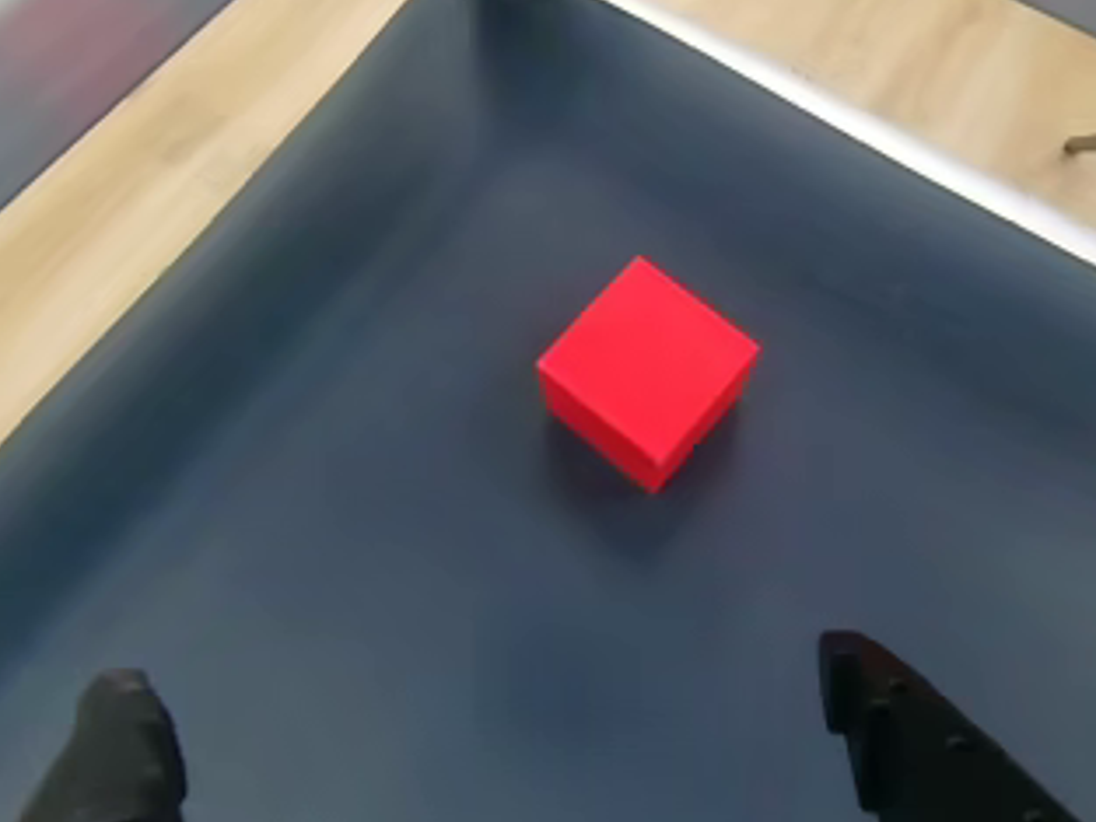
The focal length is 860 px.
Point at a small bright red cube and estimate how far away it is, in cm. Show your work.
Pixel: (649, 362)
Opposite edges: (580, 316), (712, 426)
Size in the image = sqrt((712 - 580)^2 + (426 - 316)^2) = 172 px
Real size ≈ 3.2 cm
Depth = focal length * real size / size in the image = 860 * 3.2 / 172 = 16.0 cm
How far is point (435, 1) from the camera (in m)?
0.22
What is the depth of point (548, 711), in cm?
16.3
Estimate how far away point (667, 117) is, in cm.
20.7
